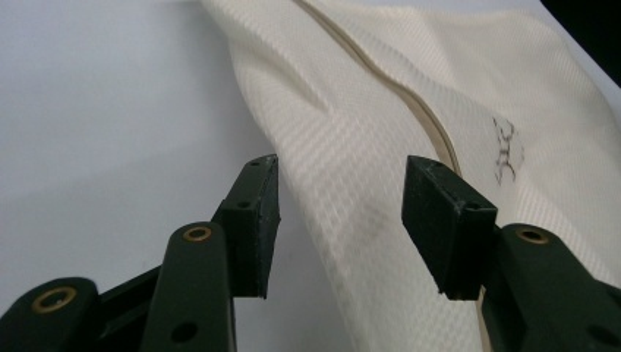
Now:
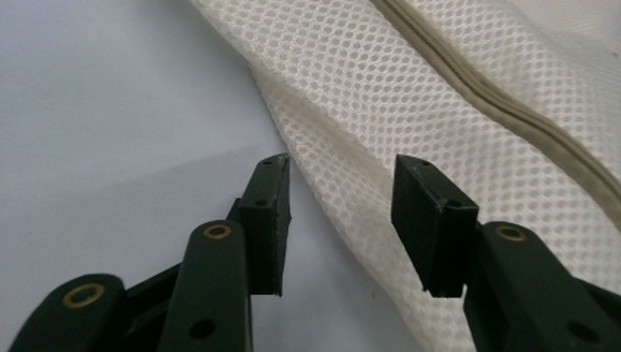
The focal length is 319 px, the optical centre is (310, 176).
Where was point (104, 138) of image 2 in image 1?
[99, 163]
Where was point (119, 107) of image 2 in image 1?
[109, 142]
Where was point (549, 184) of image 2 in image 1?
hidden
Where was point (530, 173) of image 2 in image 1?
hidden
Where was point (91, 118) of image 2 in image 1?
[89, 150]
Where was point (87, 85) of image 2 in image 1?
[86, 128]
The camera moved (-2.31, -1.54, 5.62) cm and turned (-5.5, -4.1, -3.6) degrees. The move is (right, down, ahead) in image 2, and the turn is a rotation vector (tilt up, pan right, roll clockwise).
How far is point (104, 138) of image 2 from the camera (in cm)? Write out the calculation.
Same point in image 1: (99, 163)
Lens distortion: small
With the camera's turn undone = (99, 163) rotated by (5.5, 4.1, 3.6) degrees = (131, 121)
Disparity in x = 131 - 104 = 27 px
Pixels from centre = 131 - 310 = -179 px
Depth = (focal length * move right - pixels from centre * move ahead) / disparity = (319 * (-2.31) - (-179) * 5.62) / 27 = (-736.89 - (-1005.98)) / 27 = 269.09 / 27 = 10.0 cm
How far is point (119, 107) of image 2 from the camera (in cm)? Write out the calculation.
Same point in image 1: (109, 142)
Lens distortion: small
With the camera's turn undone = (109, 142) rotated by (5.5, 4.1, 3.6) degrees = (140, 101)
Disparity in x = 140 - 119 = 21 px
Pixels from centre = 140 - 310 = -170 px
Depth = (focal length * move right - pixels from centre * move ahead) / disparity = (319 * (-2.31) - (-170) * 5.62) / 21 = (-736.89 - (-955.4)) / 21 = 218.51 / 21 = 10.4 cm
